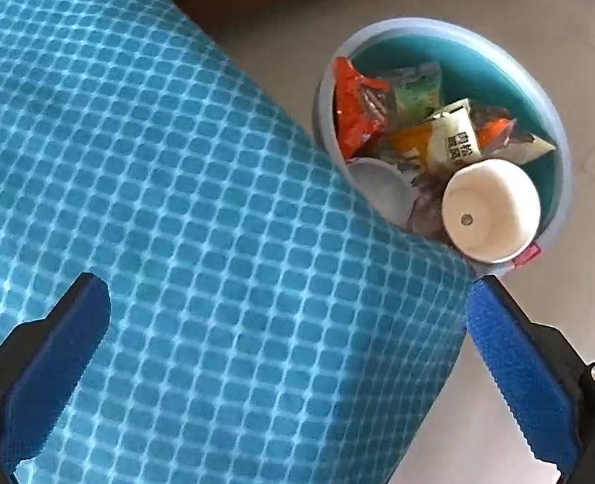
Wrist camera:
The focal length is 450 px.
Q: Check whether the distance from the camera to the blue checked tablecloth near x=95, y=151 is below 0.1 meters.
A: No.
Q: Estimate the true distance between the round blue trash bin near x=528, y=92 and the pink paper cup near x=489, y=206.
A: Approximately 0.150 meters.
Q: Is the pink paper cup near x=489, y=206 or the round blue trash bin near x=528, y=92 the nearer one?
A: The pink paper cup.
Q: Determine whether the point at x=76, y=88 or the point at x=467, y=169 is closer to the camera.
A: The point at x=76, y=88.
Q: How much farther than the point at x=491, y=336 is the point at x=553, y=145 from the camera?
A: Approximately 0.249 meters.
